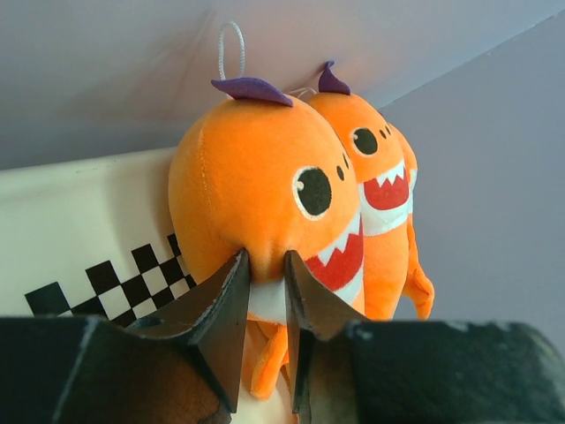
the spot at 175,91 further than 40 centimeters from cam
No
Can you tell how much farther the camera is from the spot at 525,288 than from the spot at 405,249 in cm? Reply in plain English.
The spot at 525,288 sits 18.8 centimeters further back.
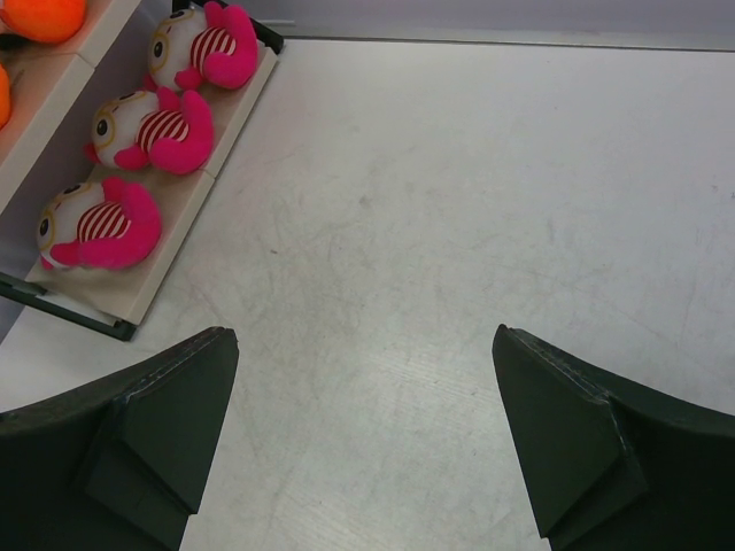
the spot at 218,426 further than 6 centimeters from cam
Yes
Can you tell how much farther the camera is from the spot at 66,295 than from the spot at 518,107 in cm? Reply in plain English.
The spot at 66,295 sits 9.7 centimeters further back.
